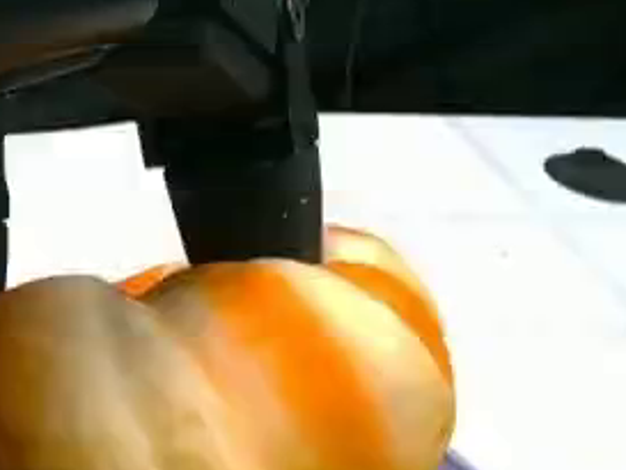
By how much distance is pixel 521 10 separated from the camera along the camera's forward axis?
0.754 meters

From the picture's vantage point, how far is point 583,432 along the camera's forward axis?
12.50 inches

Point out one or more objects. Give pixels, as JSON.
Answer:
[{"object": "roll", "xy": [186, 411]}]

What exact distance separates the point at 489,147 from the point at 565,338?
17.4 centimetres

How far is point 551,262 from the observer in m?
0.416

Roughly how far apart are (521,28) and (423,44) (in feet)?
0.264

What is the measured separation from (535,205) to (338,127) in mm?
115

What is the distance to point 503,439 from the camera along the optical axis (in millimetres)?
306

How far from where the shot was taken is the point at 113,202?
0.401 m

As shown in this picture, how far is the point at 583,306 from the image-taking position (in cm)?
38.9

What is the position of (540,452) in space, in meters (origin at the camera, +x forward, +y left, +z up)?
(0.304, -0.072, -0.071)

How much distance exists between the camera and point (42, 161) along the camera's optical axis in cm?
42.6

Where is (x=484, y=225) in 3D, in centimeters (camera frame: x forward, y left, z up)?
(43.7, -7.8, 0.4)

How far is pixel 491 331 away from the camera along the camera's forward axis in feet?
1.187
